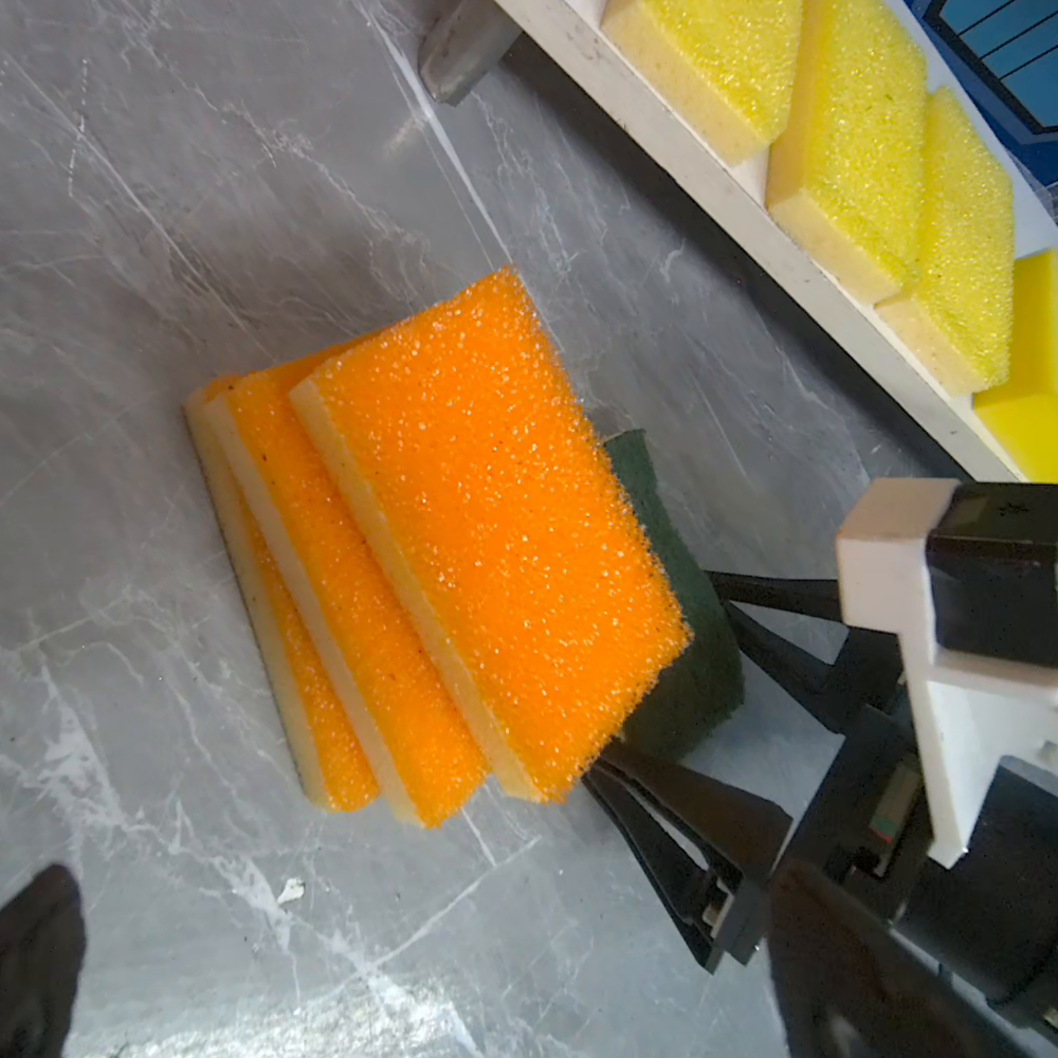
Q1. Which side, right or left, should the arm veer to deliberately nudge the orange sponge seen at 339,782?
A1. left

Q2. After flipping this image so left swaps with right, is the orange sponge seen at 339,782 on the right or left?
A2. right

